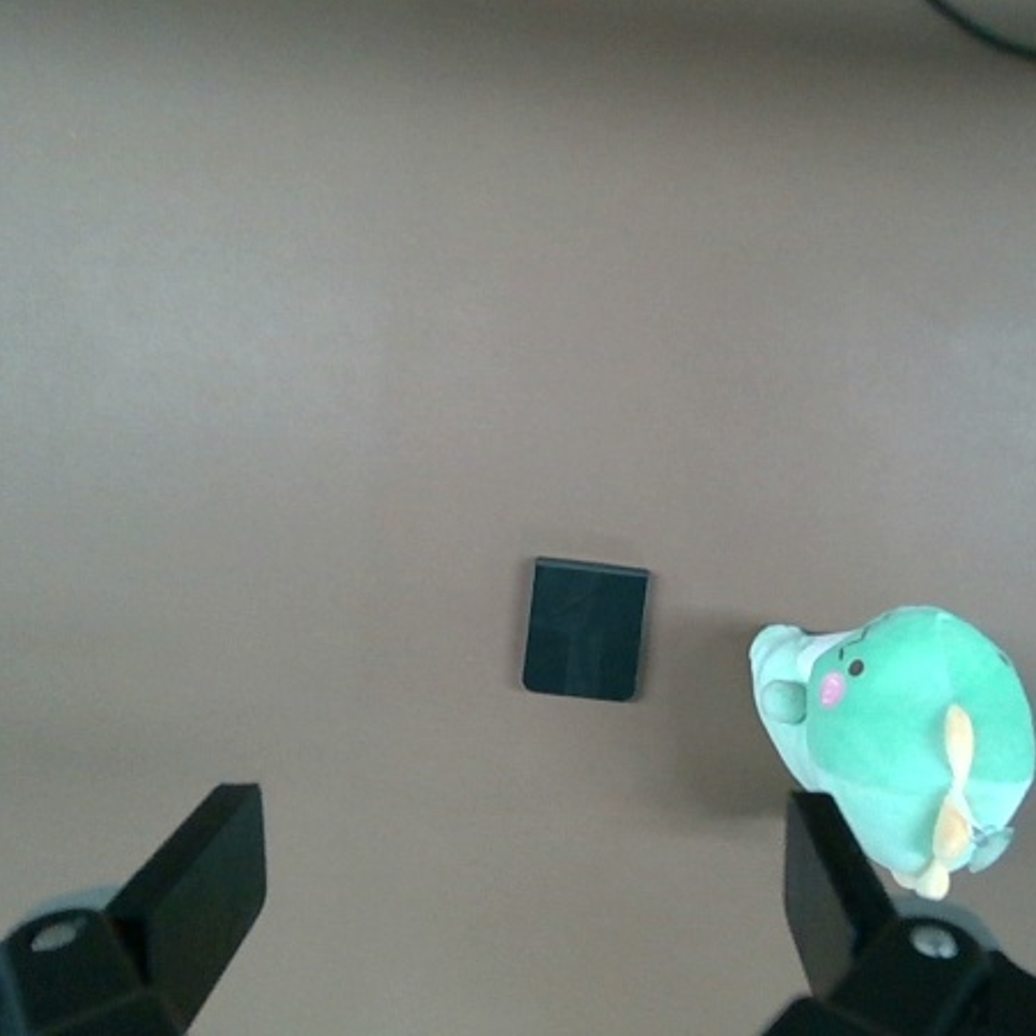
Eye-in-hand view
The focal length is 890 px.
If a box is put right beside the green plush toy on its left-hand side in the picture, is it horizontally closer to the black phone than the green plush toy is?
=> Yes
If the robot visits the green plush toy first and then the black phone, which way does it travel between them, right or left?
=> Left
